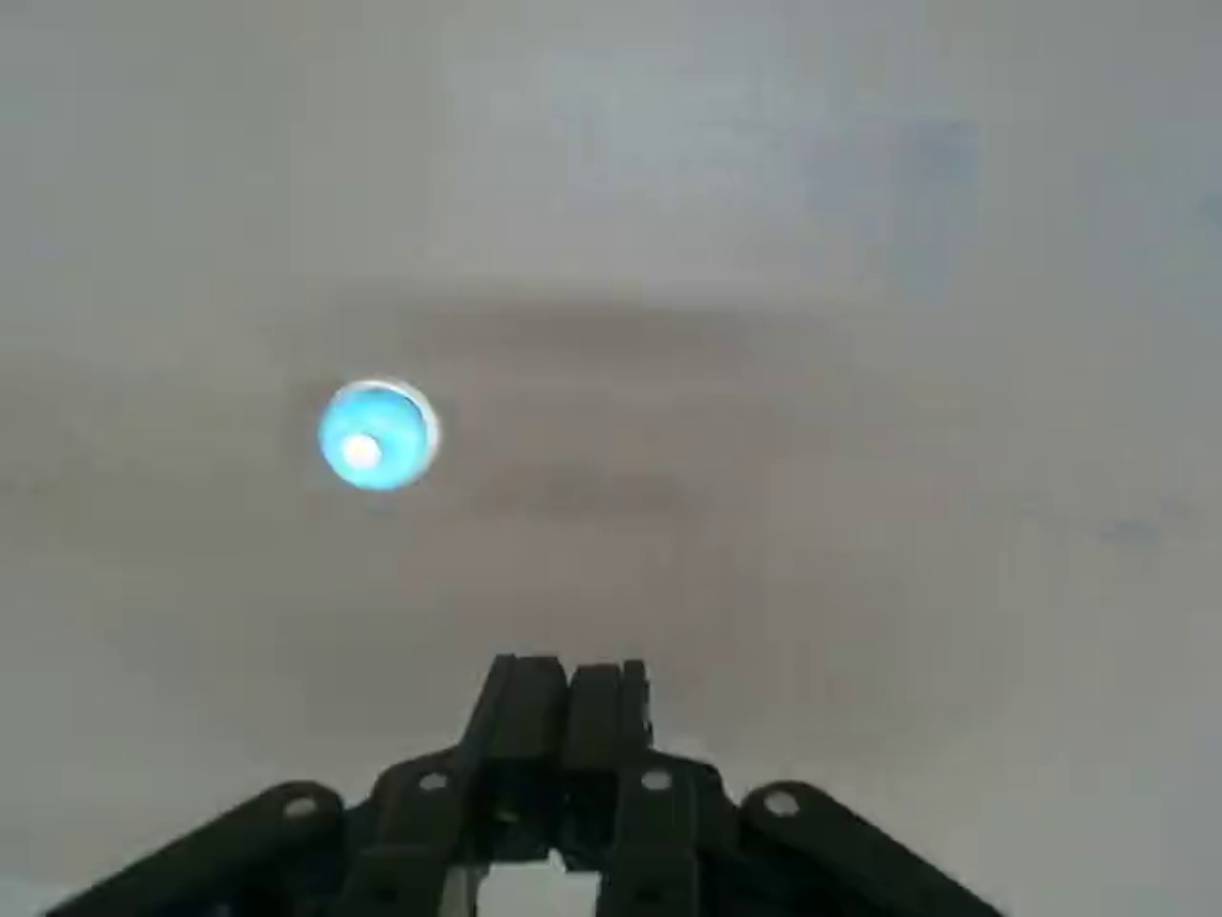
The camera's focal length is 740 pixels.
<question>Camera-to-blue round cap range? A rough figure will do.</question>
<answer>40 cm</answer>
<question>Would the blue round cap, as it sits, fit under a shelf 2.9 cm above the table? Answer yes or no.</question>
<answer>No</answer>
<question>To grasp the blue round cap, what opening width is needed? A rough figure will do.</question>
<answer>6 cm</answer>
